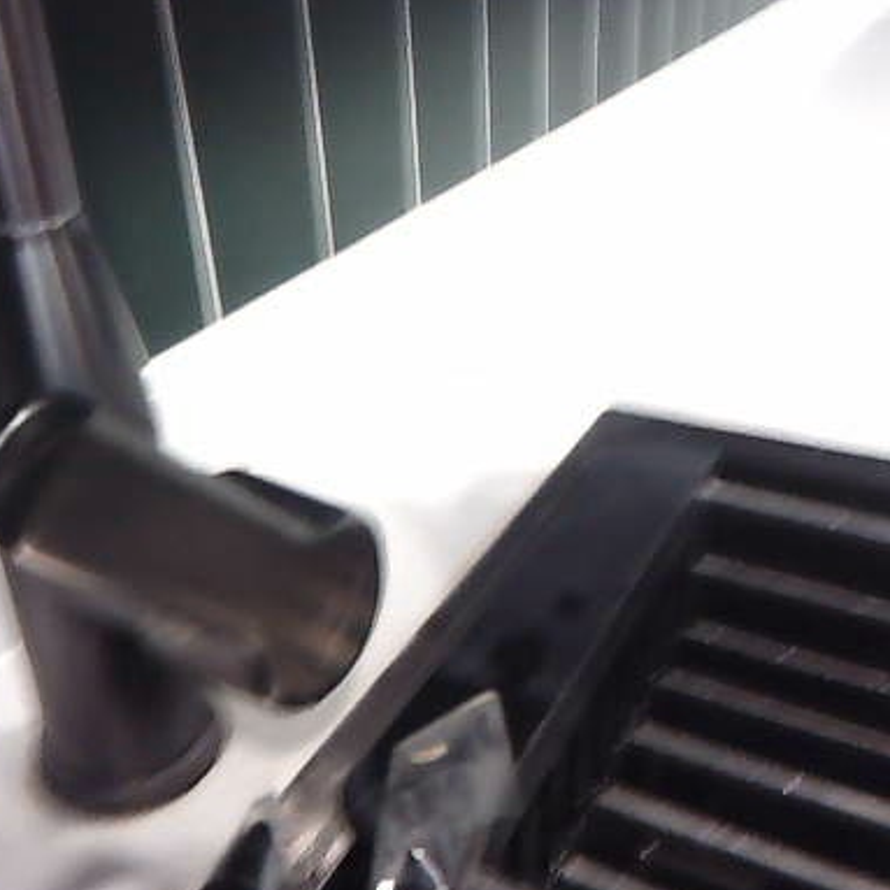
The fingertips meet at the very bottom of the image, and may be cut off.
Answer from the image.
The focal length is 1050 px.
Exercise: find the lateral displacement from the fingertips to the lever at 182,575.
Answer:
Left by 30 millimeters
Forward gap along the gripper's axis between gripper tips and the lever at 182,575?
Answer:
70 millimeters
